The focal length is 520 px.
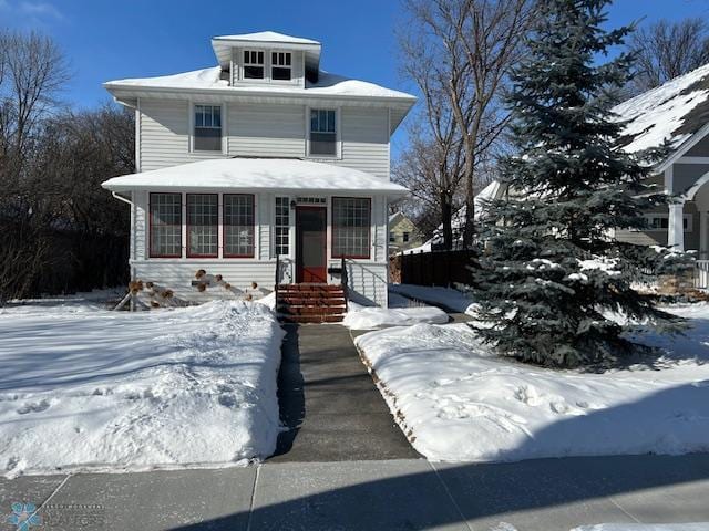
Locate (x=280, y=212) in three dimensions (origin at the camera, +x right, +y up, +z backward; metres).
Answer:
(-2.11, 1.51, -14.84)

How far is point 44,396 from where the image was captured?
17.0 feet

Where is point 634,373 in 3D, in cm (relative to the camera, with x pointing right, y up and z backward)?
(405, -156, -748)

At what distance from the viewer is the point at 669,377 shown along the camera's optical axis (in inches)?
275

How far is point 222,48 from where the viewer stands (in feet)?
53.6

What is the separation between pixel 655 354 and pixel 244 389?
669 cm

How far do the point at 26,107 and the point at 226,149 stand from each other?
23605 mm

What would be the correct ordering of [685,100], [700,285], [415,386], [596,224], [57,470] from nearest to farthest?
[57,470] < [415,386] < [596,224] < [700,285] < [685,100]

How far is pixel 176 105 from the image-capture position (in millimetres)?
15438

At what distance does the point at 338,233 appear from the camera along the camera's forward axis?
48.9 feet

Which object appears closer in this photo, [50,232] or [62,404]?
[62,404]

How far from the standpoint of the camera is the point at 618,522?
349cm

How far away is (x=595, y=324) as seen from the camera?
24.2 ft

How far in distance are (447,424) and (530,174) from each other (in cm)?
479

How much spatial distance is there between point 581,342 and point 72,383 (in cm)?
692

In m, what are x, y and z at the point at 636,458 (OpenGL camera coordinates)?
(2.53, -1.73, -4.63)

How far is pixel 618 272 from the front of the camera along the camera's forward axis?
7246mm

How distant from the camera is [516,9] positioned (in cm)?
2302

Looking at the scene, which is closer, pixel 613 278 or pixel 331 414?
pixel 331 414

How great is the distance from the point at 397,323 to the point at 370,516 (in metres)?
8.08

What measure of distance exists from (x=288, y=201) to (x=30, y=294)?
30.9 feet

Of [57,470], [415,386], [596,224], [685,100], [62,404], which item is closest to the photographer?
[57,470]

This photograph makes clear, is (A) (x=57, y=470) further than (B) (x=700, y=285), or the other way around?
(B) (x=700, y=285)
